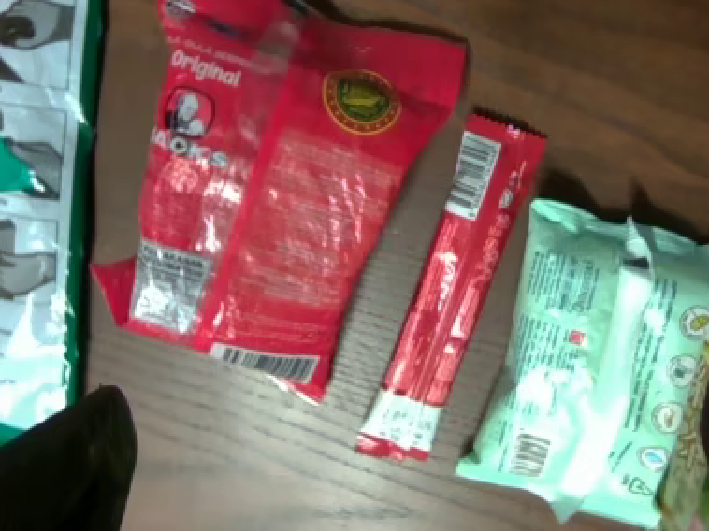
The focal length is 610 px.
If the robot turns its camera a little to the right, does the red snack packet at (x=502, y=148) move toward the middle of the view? yes
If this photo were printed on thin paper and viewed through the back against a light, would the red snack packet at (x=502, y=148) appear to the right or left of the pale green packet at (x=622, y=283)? right
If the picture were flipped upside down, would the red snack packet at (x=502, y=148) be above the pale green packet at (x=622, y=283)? no
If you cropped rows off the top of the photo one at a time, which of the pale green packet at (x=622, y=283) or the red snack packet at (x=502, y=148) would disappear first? the red snack packet
